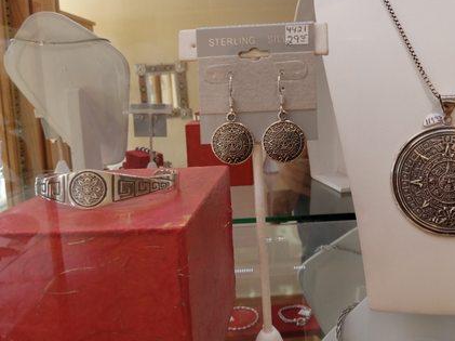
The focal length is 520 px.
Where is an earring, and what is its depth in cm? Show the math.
Location: (232, 135)
Endpoints: (229, 73), (233, 164)
Span in pixels = √((233 - 229)² + (164 - 73)²) = 91 px
True span ≈ 3.9 cm
Depth = focal length × true span / span in pixels = 520 × 3.9 / 91 = 22.3 cm
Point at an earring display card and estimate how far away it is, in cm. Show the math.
Location: (257, 74)
Endpoints: (199, 75), (315, 71)
Span in pixels = √((315 - 199)² + (75 - 71)²) = 116 px
True span ≈ 4.9 cm
Depth = focal length × true span / span in pixels = 520 × 4.9 / 116 = 22.0 cm
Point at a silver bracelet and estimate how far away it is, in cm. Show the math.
Location: (101, 186)
Endpoints: (36, 191), (175, 182)
Span in pixels = √((175 - 36)² + (191 - 182)²) = 139 px
True span ≈ 5.9 cm
Depth = focal length × true span / span in pixels = 520 × 5.9 / 139 = 22.1 cm
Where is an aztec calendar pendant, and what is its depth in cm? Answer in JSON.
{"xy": [450, 181], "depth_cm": 22.7}
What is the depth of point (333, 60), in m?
0.238
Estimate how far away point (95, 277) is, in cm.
19.6
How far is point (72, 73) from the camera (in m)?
0.284
